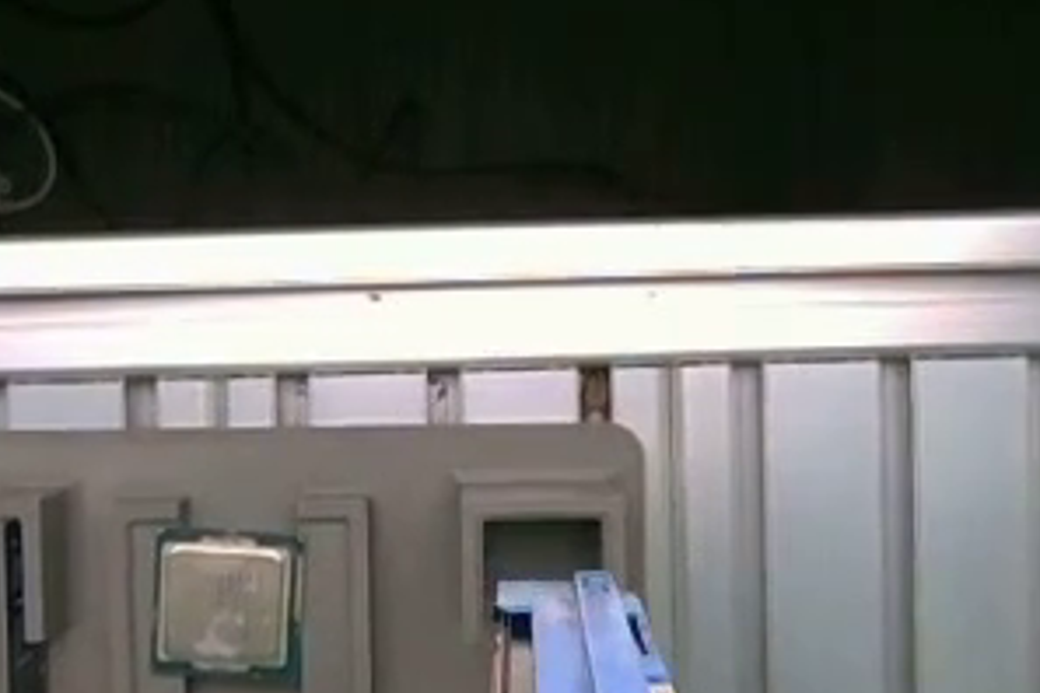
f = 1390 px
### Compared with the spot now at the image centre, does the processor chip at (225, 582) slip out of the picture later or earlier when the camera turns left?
Later.

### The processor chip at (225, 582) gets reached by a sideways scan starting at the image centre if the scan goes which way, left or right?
Left.

